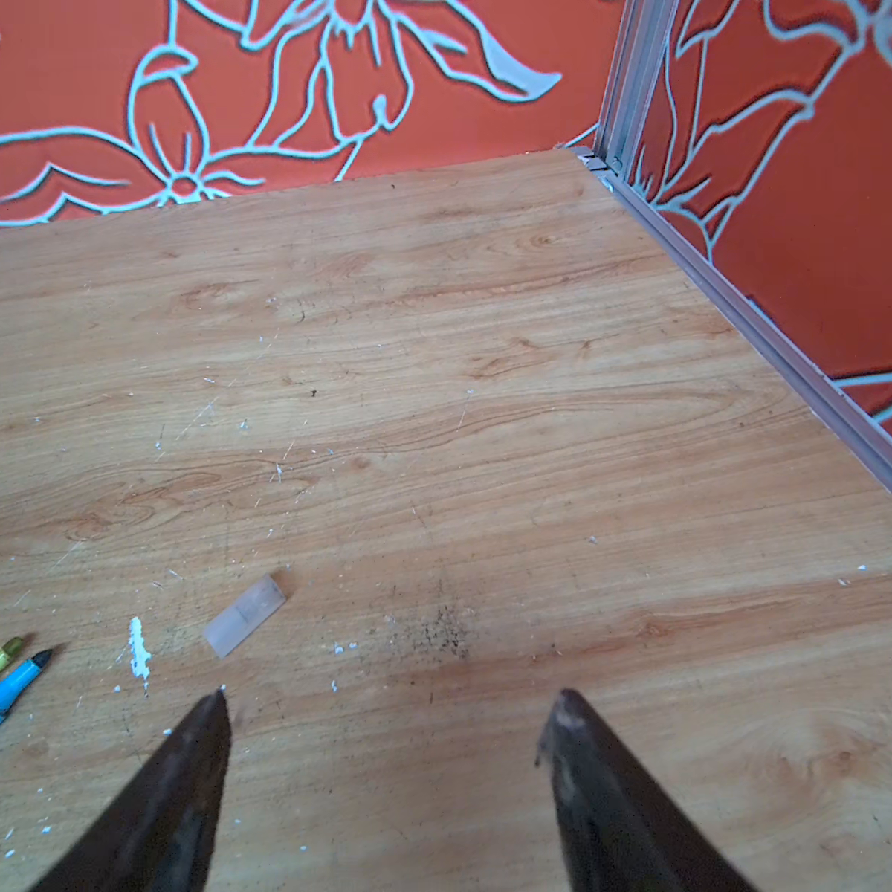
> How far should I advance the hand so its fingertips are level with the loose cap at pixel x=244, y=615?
roughly 10.5 centimeters
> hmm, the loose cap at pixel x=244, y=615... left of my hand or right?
left
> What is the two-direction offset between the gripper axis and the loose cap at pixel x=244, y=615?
6.3 centimeters to the left, then 8.3 centimeters down
